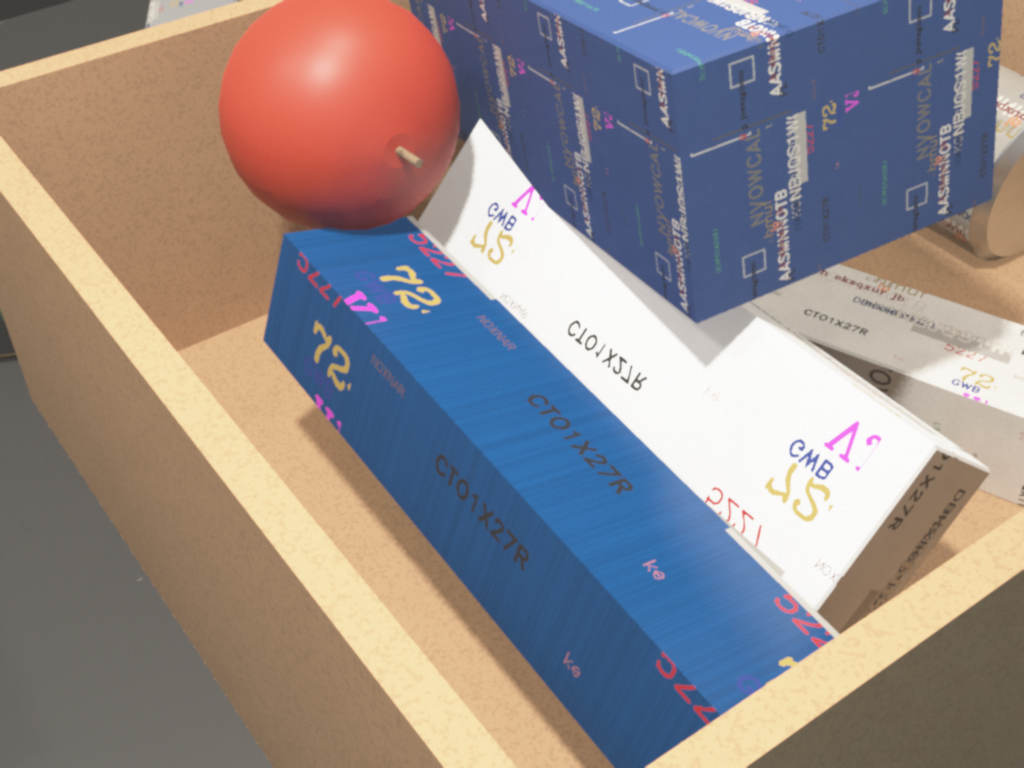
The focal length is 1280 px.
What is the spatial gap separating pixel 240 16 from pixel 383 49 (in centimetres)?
8.1

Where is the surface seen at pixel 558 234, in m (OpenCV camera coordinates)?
(0.014, -0.044, 0.376)

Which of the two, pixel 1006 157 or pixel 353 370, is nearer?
pixel 353 370

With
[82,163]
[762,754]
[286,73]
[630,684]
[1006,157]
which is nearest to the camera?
[762,754]

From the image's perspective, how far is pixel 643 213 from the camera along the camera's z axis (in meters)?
0.321

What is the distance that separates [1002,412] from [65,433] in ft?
0.964

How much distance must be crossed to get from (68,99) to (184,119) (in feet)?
0.129

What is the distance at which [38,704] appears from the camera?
1.168ft

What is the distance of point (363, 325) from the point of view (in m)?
0.341

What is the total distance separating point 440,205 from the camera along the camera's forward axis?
0.409 meters

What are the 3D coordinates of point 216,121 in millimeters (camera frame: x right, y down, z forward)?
(-97, -87, 422)

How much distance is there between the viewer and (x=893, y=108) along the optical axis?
1.026ft

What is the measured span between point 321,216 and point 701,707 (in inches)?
7.00

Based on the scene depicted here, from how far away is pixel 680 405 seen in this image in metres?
0.338

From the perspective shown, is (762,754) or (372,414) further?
(372,414)

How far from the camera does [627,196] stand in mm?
326

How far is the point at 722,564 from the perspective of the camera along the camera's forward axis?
0.303m

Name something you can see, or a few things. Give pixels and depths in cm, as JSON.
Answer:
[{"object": "box", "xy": [534, 491], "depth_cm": 30.5}]
